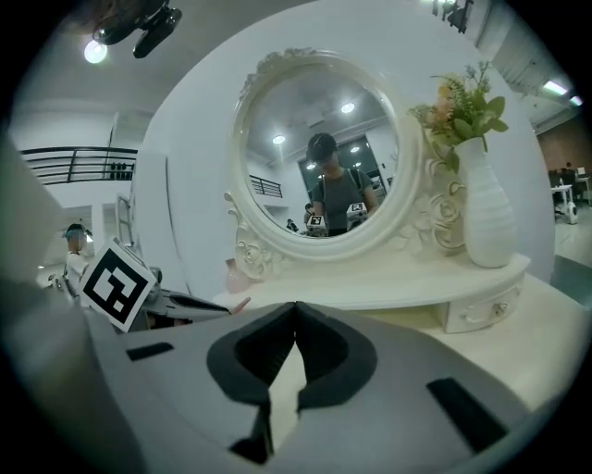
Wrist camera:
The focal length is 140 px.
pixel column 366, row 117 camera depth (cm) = 26
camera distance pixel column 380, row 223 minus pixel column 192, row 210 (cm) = -41
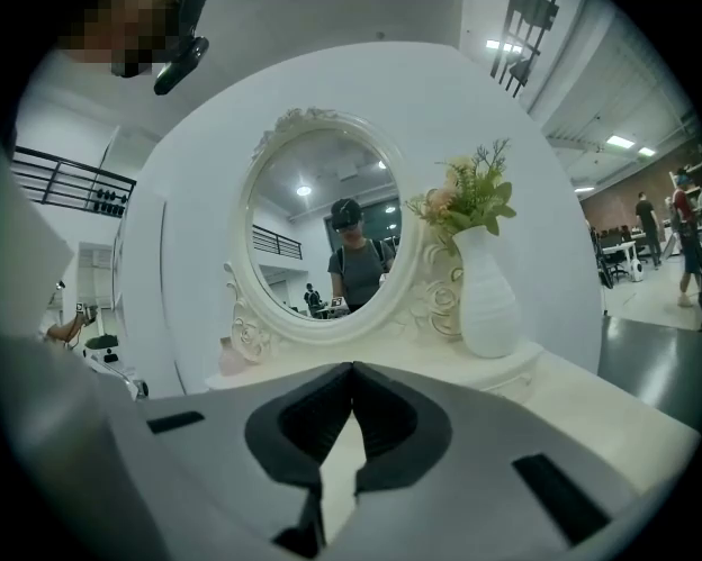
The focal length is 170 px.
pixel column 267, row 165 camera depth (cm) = 46
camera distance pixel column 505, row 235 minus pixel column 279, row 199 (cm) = -17
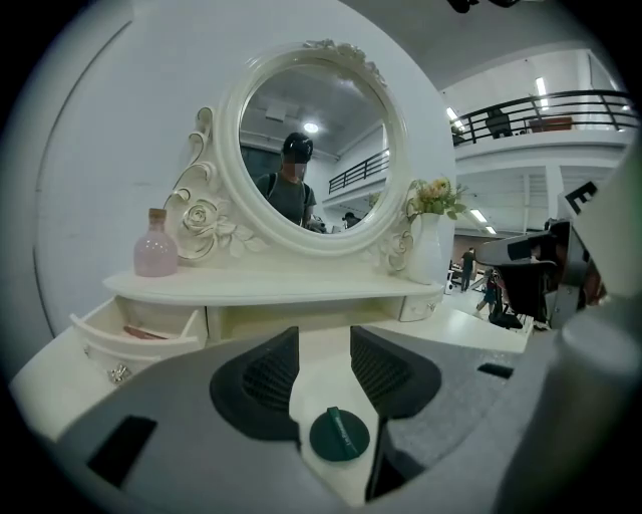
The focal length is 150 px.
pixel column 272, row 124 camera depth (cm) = 383
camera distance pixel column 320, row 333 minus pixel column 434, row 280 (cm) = -11
